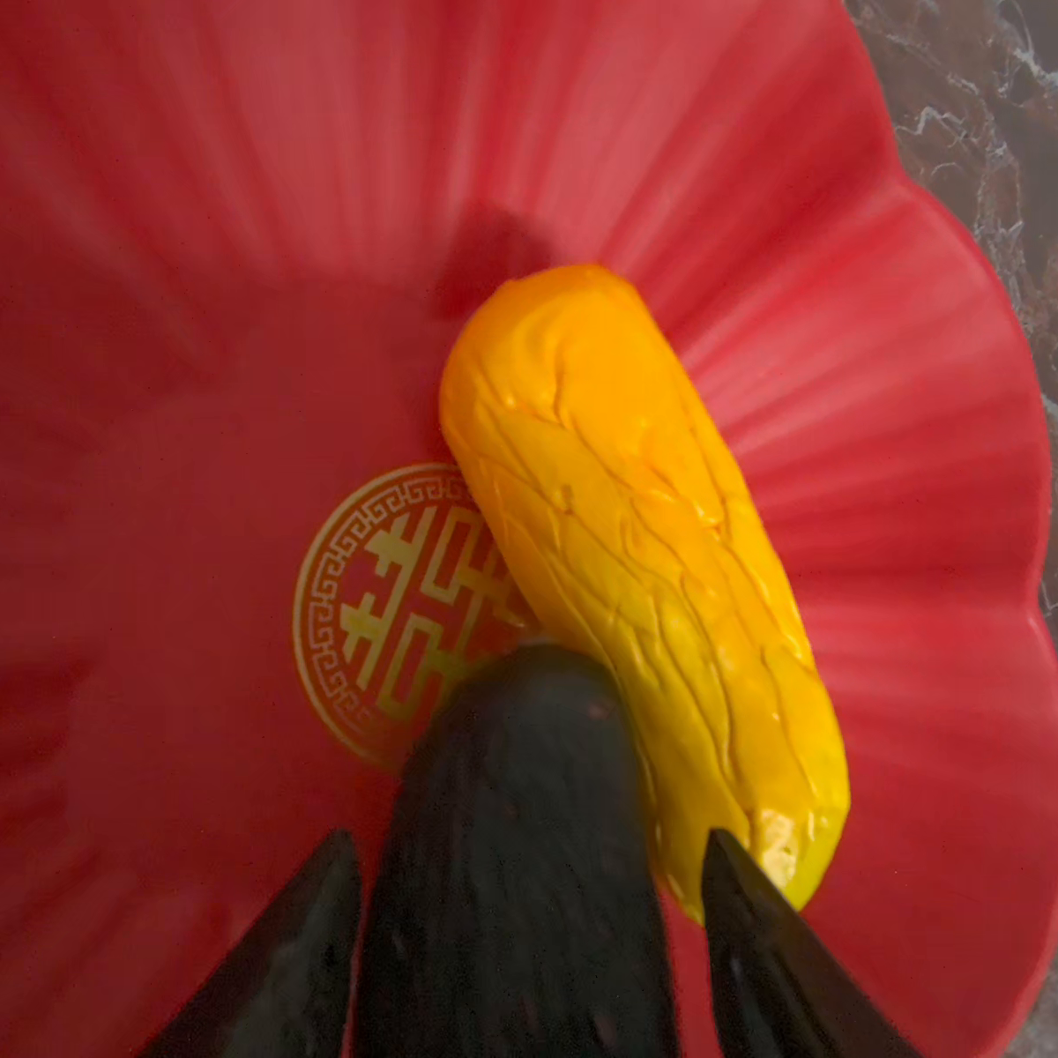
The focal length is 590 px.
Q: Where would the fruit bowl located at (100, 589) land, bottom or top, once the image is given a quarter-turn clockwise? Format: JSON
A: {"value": "top"}
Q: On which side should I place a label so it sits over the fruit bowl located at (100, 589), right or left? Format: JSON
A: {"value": "left"}
